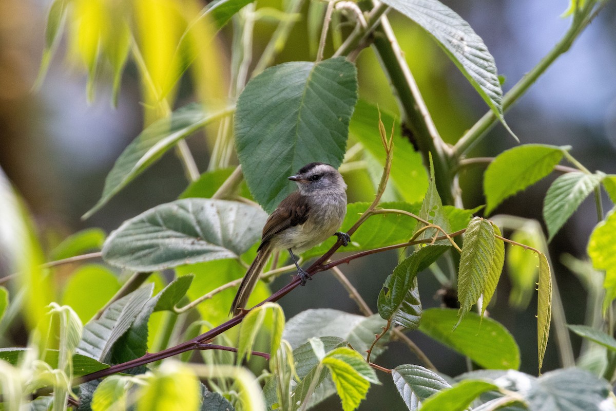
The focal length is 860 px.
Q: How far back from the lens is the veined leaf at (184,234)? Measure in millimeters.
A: 558
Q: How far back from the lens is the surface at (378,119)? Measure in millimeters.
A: 580
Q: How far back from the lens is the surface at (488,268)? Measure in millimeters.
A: 419
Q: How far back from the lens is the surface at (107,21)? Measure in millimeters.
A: 380
